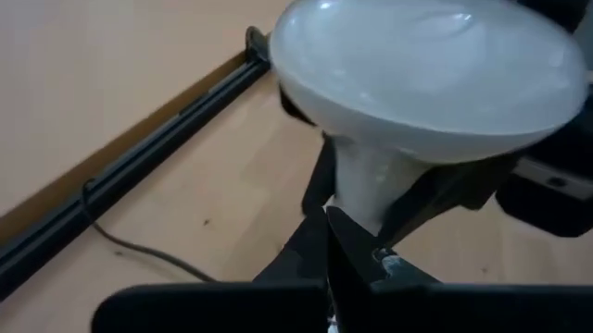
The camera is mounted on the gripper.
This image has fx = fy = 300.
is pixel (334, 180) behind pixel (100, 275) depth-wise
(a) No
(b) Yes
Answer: (a) No
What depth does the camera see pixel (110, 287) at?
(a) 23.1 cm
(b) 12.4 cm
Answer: (a) 23.1 cm
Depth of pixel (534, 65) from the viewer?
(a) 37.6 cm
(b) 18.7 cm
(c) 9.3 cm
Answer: (c) 9.3 cm
